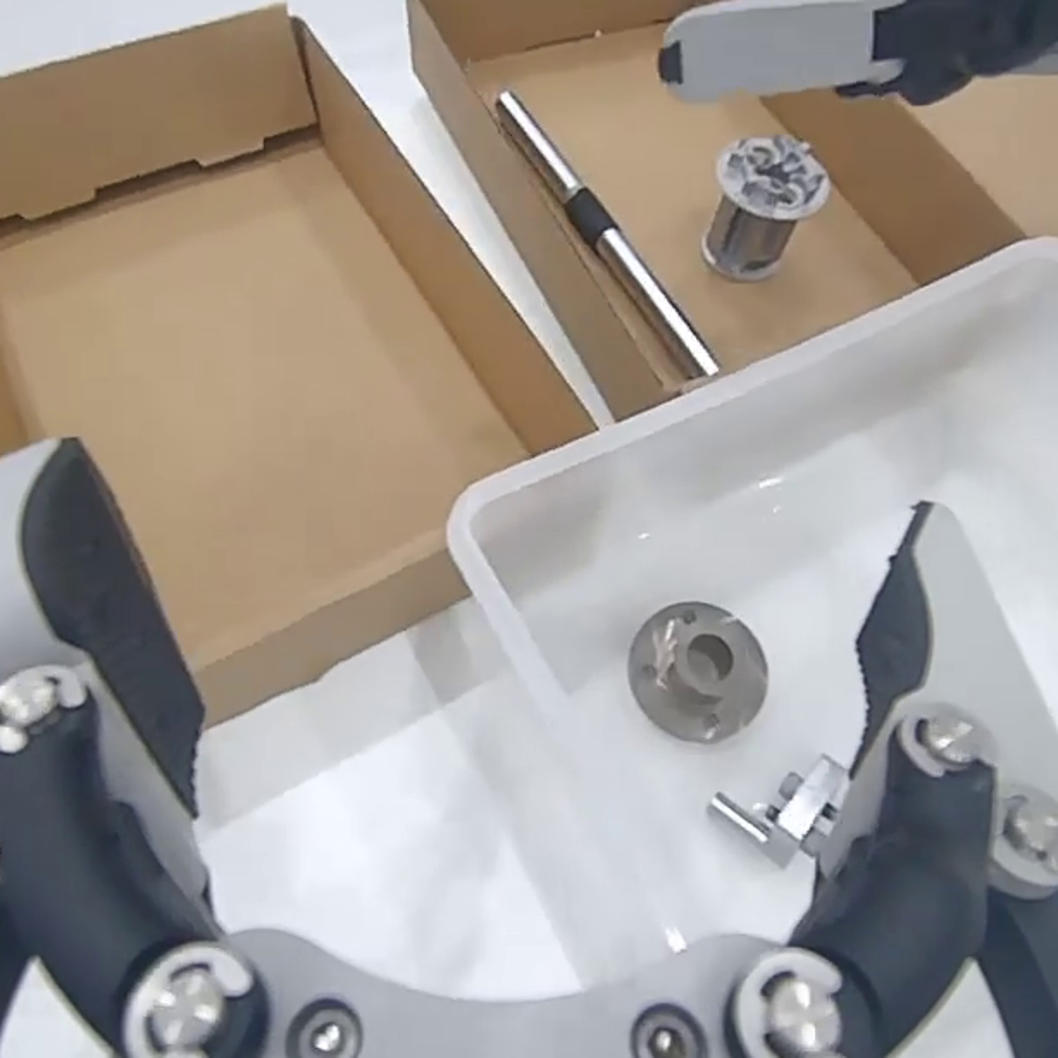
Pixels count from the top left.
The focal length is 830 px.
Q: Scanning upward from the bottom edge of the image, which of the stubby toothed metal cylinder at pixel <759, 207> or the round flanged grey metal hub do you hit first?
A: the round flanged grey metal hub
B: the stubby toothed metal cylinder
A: A
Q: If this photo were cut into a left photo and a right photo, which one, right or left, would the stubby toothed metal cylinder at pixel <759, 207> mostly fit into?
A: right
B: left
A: A
